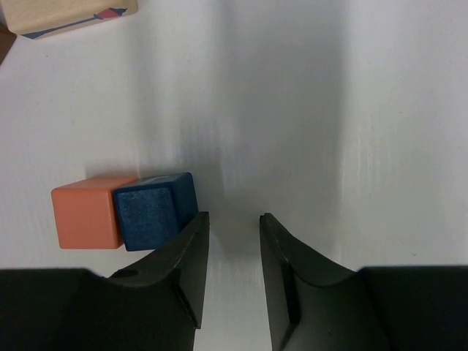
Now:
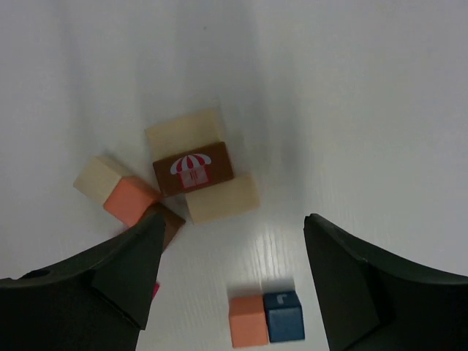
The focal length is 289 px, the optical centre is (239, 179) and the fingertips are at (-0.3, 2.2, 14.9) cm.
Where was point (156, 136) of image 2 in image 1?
out of view
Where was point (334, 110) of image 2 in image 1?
out of view
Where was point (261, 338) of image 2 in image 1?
[105, 238]
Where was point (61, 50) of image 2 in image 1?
out of view
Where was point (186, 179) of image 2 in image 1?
out of view
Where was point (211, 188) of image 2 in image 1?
out of view
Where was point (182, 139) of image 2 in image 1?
out of view
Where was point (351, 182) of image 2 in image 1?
out of view
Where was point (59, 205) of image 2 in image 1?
out of view
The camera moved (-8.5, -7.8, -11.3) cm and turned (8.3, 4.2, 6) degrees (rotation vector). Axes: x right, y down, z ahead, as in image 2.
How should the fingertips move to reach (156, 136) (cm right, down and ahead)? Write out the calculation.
Same point in image 1: out of view, so can't triangulate
Depth by eye ≈ 24.3 cm
Right of the camera = (x - centre x) × depth / focal length = (156 - 239) × 24.3 / 289 = -7.0 cm
Down from the camera = (y - centre y) × depth / focal length = (136 - 179) × 24.3 / 289 = -3.6 cm
From the fingertips = (right, down, depth) - fingertips = (-7.0, -3.6, 24.3) - (-0.3, 2.2, 14.9) = (-6.7, -5.8, 9.4) cm
Would closing now pinch that exact spot? no
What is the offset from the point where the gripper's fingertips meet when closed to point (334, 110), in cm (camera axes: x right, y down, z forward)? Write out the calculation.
Same point in image 1: out of view, so can't triangulate
Depth by eye ≈ 25.2 cm
Right of the camera = (x - centre x) × depth / focal length = (334 - 239) × 25.2 / 289 = 8.3 cm
Down from the camera = (y - centre y) × depth / focal length = (110 - 179) × 25.2 / 289 = -6.0 cm
From the fingertips = (right, down, depth) - fingertips = (8.3, -6.0, 25.2) - (-0.3, 2.2, 14.9) = (8.6, -8.2, 10.3) cm
Would closing now pinch that exact spot? no
